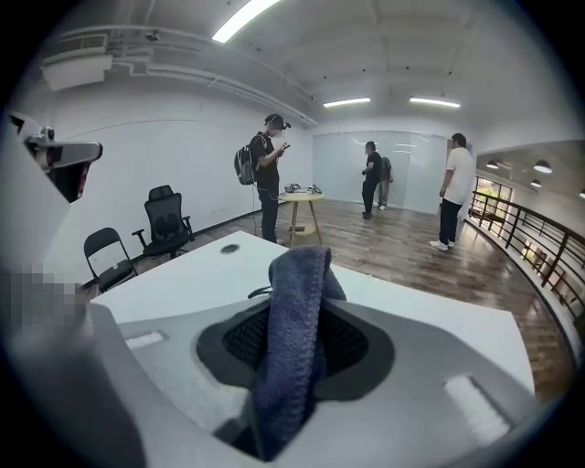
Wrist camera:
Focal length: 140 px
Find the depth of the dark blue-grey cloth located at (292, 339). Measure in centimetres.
About 6.9 centimetres

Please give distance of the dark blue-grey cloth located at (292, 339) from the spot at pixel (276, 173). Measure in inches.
About 60.5 inches

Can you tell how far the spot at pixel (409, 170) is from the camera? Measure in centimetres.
About 285.1 centimetres

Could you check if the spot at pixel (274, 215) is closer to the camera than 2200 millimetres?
Yes

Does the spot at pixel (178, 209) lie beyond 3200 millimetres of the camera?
No

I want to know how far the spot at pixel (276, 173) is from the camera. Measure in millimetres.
About 1417 millimetres

